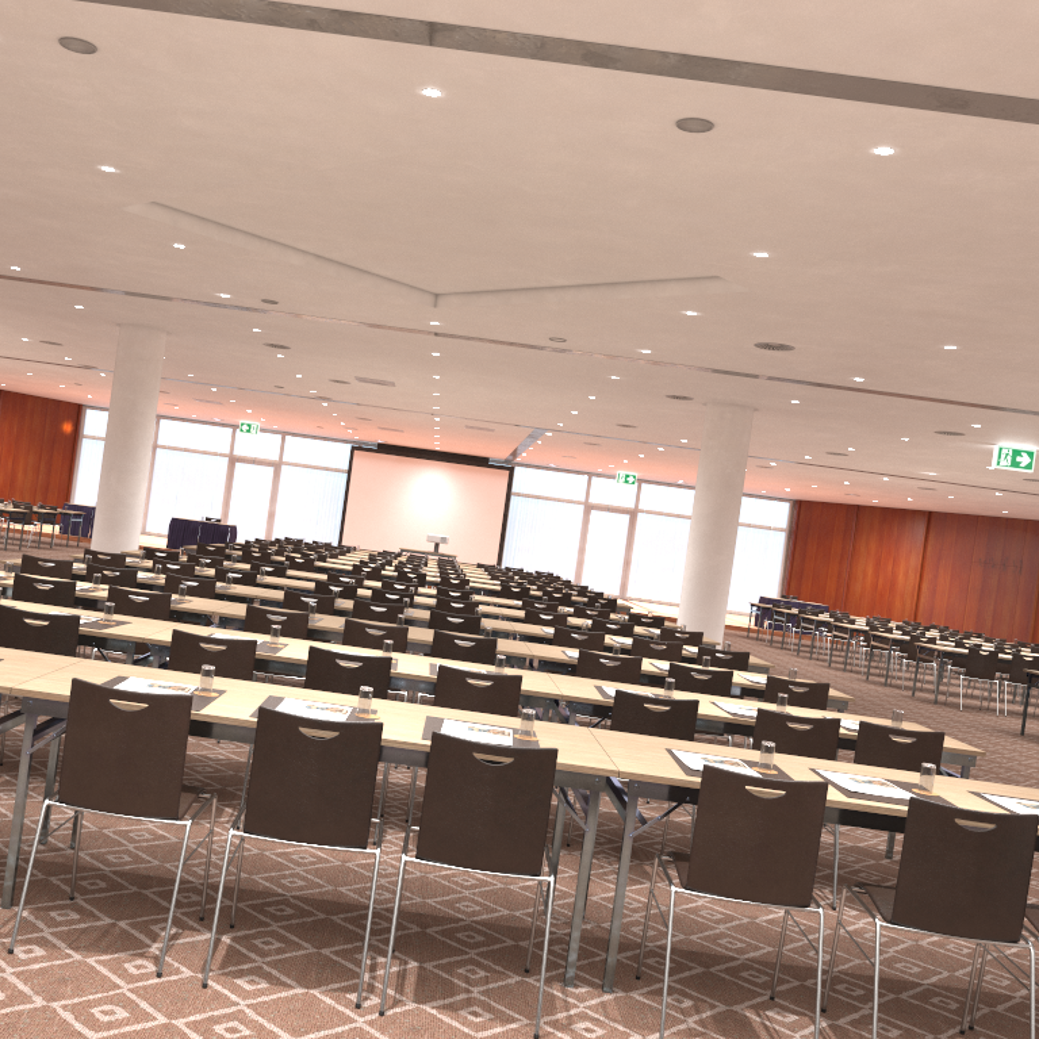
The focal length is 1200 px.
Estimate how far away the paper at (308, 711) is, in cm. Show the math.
Edge pixels: (278, 705), (349, 715)
Real size ≈ 28.9 cm
Size in pixels = √((349 - 278)² + (715 - 705)²) = 72 px
Depth = focal length × real size / size in pixels = 1200 × 28.9 / 72 = 481.7 cm
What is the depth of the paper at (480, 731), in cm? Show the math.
Edge pixels: (440, 727), (513, 738)
Real size ≈ 29.3 cm
Size in pixels = √((513 - 440)² + (738 - 727)²) = 74 px
Depth = focal length × real size / size in pixels = 1200 × 29.3 / 74 = 475.1 cm
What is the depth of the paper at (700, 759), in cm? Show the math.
Edge pixels: (675, 760), (758, 772)
Real size ≈ 33.5 cm
Size in pixels = √((758 - 675)² + (772 - 760)²) = 84 px
Depth = focal length × real size / size in pixels = 1200 × 33.5 / 84 = 478.6 cm
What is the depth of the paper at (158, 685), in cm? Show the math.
Edge pixels: (117, 682), (194, 690)
Real size ≈ 30.7 cm
Size in pixels = √((194 - 117)² + (690 - 682)²) = 77 px
Depth = focal length × real size / size in pixels = 1200 × 30.7 / 77 = 478.4 cm
